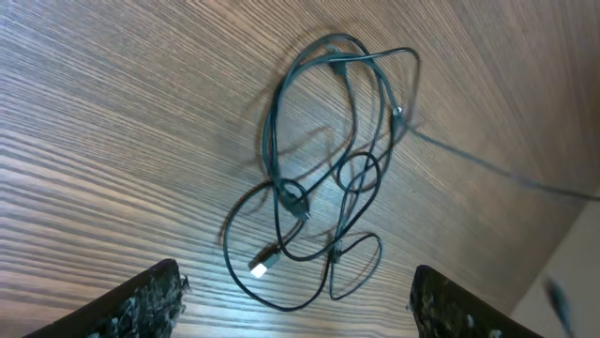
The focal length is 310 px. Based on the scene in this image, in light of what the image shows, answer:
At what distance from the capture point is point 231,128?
238 millimetres

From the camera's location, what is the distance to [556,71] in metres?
0.448

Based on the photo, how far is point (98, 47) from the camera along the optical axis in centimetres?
18.0

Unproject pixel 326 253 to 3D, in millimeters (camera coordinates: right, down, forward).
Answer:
(30, 95, 347)

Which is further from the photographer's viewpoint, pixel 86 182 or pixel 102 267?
pixel 102 267

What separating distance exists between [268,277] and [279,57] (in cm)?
21.6

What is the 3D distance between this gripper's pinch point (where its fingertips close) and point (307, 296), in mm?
287

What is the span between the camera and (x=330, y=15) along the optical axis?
24.5cm

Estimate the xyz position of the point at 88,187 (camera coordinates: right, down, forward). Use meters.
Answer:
(-0.144, 0.012, 0.205)

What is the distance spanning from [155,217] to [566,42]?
1.890ft

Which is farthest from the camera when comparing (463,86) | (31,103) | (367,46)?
(463,86)

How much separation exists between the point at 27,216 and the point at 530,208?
740 mm

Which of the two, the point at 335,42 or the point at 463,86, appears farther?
the point at 463,86

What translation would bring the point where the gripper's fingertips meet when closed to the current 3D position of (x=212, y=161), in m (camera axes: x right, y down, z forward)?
(-0.069, -0.041, 0.145)

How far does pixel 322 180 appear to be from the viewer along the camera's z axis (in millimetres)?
304

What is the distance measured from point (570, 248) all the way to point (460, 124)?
0.654 metres

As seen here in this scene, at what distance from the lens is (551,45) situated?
0.418 m

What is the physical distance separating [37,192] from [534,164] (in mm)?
671

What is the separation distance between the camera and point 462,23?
320mm

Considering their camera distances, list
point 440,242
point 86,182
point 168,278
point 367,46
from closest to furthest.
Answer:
point 168,278 → point 86,182 → point 367,46 → point 440,242

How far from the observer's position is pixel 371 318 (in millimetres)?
448

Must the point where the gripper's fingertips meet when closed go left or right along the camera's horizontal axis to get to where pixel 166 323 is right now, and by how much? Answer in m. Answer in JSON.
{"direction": "left", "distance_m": 0.037}

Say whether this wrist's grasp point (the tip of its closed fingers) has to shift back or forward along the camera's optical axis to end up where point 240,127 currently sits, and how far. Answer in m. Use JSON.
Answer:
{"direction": "forward", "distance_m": 0.147}

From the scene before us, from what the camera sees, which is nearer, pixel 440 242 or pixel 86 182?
pixel 86 182

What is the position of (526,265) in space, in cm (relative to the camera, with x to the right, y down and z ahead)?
(52.5, 22.1, 69.8)

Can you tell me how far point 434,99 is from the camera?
34.1 centimetres

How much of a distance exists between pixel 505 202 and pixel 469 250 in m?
0.105
